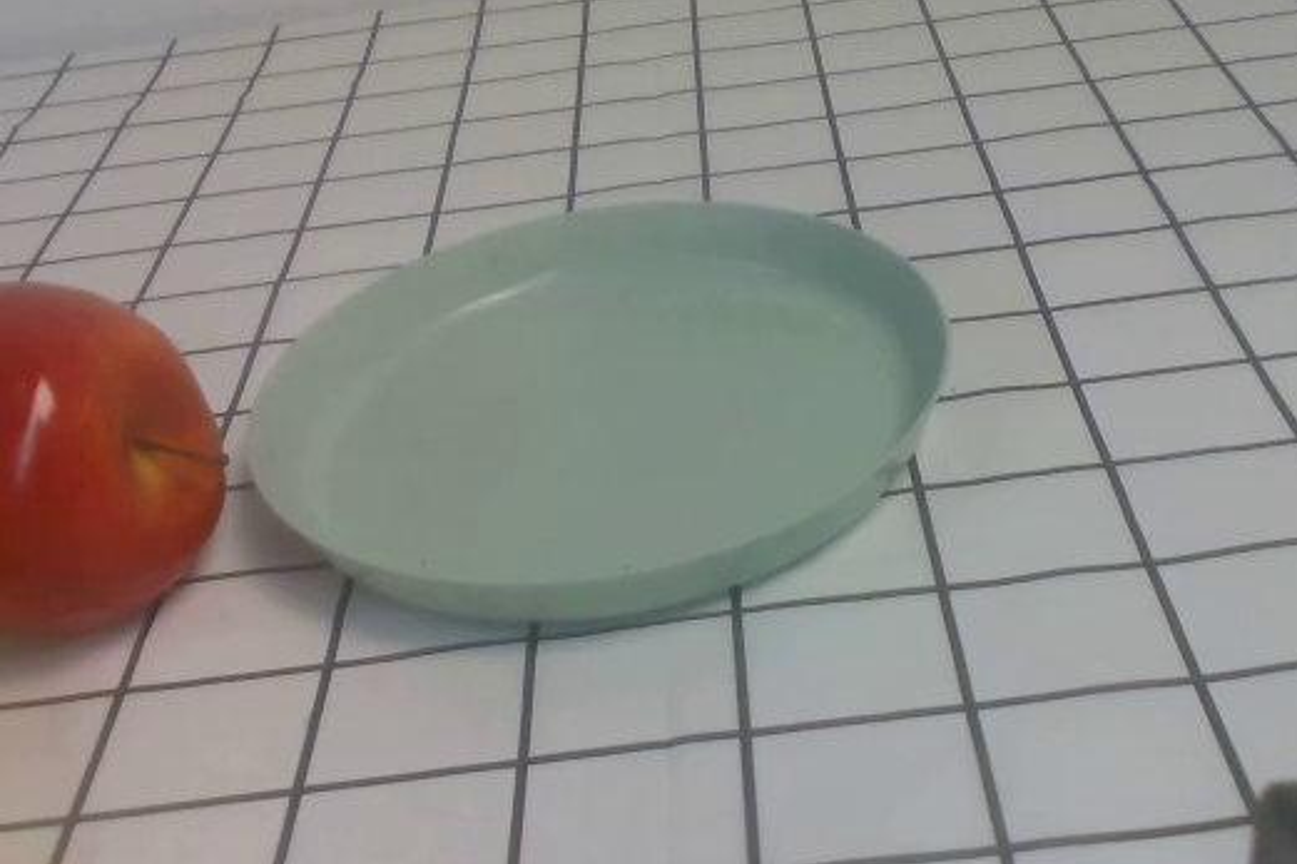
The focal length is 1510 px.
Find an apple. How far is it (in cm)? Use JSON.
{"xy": [88, 464], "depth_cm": 34.3}
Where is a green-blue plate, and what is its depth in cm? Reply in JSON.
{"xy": [598, 402], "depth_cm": 43.3}
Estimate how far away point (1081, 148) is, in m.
0.524
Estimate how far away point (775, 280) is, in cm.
47.0
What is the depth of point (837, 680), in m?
0.344
